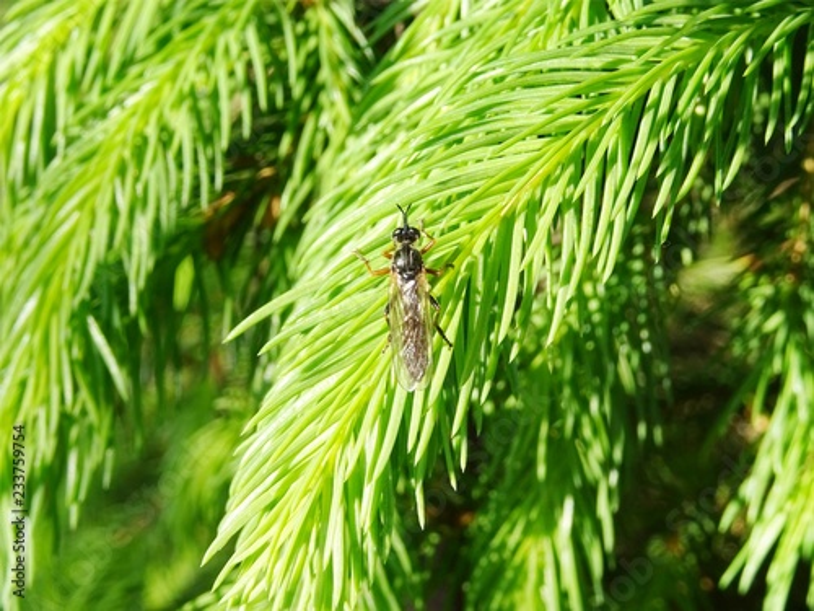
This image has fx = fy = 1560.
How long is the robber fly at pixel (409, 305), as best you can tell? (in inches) 0.6in
